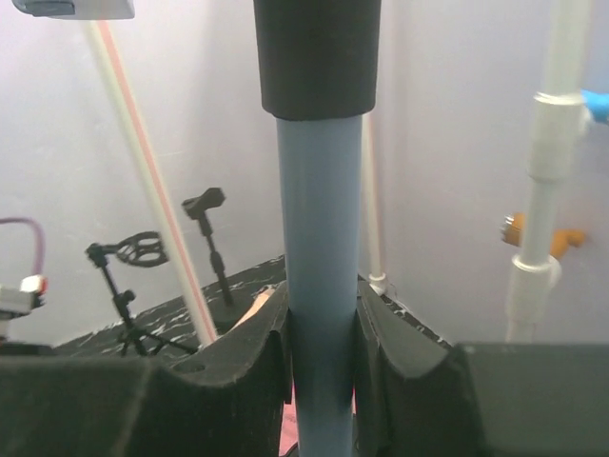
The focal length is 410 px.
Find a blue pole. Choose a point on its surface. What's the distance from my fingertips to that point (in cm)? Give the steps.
Where the fingertips would meet: pixel (324, 285), depth ≈ 14.9 cm
Blue pole: pixel (319, 143), depth ≈ 8.7 cm
Ahead = object depth - fingertip depth = 8.7 - 14.9 = -6.2 cm
Right of the fingertips ≈ 0.0 cm
Down from the fingertips ≈ -3.8 cm
Straight-line distance = sqrt(ahead^2 + right^2 + down^2) = sqrt((-6.2)^2 + 0.0^2 + (-3.8)^2) = 7.3 cm
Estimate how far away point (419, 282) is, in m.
0.779
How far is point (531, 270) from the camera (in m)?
0.374
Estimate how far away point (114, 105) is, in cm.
43.2
